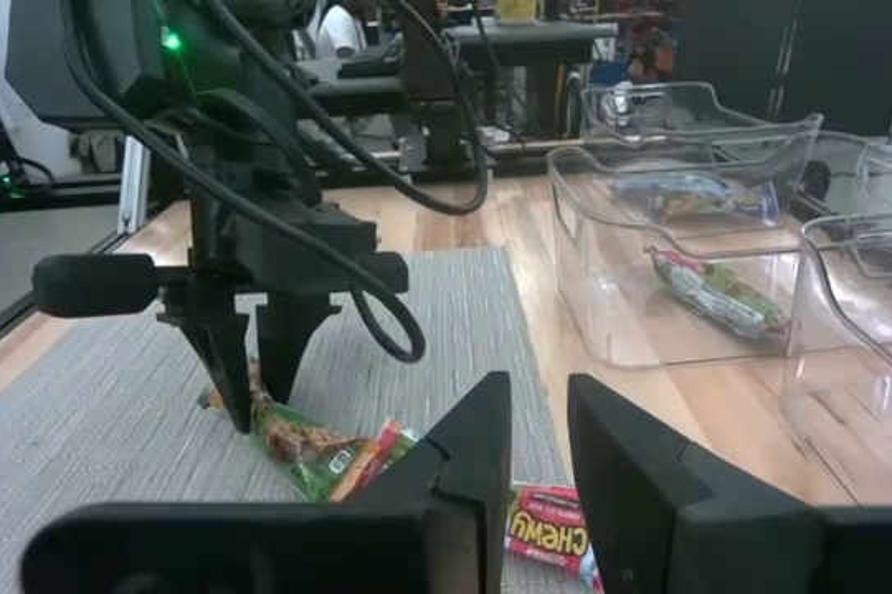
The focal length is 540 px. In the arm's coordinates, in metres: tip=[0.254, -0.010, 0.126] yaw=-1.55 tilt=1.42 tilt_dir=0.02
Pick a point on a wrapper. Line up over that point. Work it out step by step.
Wrapper: pixel (706, 282)
Going straight down, the gripper lands: below the picture
Gap right in the picture ~ 0.136 m
Gap up in the picture ~ 0.237 m
Picture right, in the arm's axes = (cos(yaw), sin(yaw)) = (cos(-1.55), sin(-1.55)) = (0.021, -1.000)
Picture up, in the arm's axes = (-sin(yaw), cos(yaw)) = (1.000, 0.021)
Move = gap right * picture right + gap up * picture up = 0.136 * (0.021, -1.000) + 0.237 * (1.000, 0.021) = (0.240, -0.131) m
Target = tip + move = (0.254, -0.010) + (0.240, -0.131) = (0.494, -0.141) m
Distance to move = sqrt(0.240**2 + (-0.131)**2) = 0.273 m
Lined up before the move (within 0.02 m)? 0.273 >= 0.02, so no
